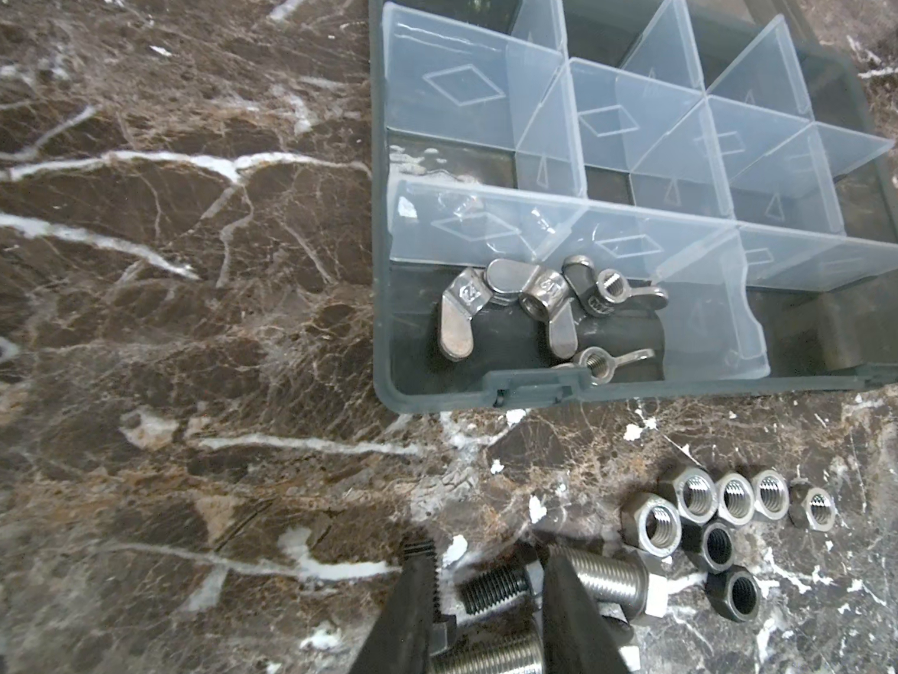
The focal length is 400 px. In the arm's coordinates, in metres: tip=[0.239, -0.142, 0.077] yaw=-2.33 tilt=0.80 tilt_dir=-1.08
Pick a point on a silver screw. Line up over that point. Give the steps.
Silver screw: pixel (485, 669)
Spot straight below the gripper: (428, 540)
Error right in the image ≈ 0.019 m
Error up in the image ≈ -0.039 m
Image right, in the arm's axes = (cos(yaw), sin(yaw)) = (cos(-2.33), sin(-2.33)) = (-0.688, -0.725)
Image up, in the arm's axes = (-sin(yaw), cos(yaw)) = (0.725, -0.688)
Move = error right * image right + error up * image up = 0.019 * (-0.688, -0.725) + (-0.039) * (0.725, -0.688) = (-0.041, 0.013) m
New position = tip + move = (0.239, -0.142) + (-0.041, 0.013) = (0.198, -0.129) m
Distance to move = sqrt((-0.041)^2 + 0.013^2) = 0.043 m
Lined up before the move (within 0.02 m)? 0.043 >= 0.02, so no
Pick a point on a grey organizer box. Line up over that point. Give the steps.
Grey organizer box: pixel (381, 258)
Spot straight below the gripper: (428, 540)
Error right in the image ≈ -0.027 m
Error up in the image ≈ 0.087 m
Image right, in the arm's axes = (cos(yaw), sin(yaw)) = (cos(-2.33), sin(-2.33)) = (-0.688, -0.725)
Image up, in the arm's axes = (-sin(yaw), cos(yaw)) = (0.725, -0.688)
Move = error right * image right + error up * image up = -0.027 * (-0.688, -0.725) + 0.087 * (0.725, -0.688) = (0.082, -0.040) m
New position = tip + move = (0.239, -0.142) + (0.082, -0.040) = (0.321, -0.182) m
Distance to move = sqrt(0.082^2 + (-0.040)^2) = 0.091 m
Lined up before the move (within 0.02 m)? 0.091 >= 0.02, so no
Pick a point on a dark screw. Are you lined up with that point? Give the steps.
Dark screw: pixel (492, 590)
Spot straight below the gripper: (428, 540)
Error right in the image ≈ 0.024 m
Error up in the image ≈ -0.016 m
Image right, in the arm's axes = (cos(yaw), sin(yaw)) = (cos(-2.33), sin(-2.33)) = (-0.688, -0.725)
Image up, in the arm's axes = (-sin(yaw), cos(yaw)) = (0.725, -0.688)
Move = error right * image right + error up * image up = 0.024 * (-0.688, -0.725) + (-0.016) * (0.725, -0.688) = (-0.028, -0.006) m
New position = tip + move = (0.239, -0.142) + (-0.028, -0.006) = (0.211, -0.148) m
Distance to move = sqrt((-0.028)^2 + (-0.006)^2) = 0.029 m
Lined up (within 0.02 m)? 0.029 >= 0.02, so no
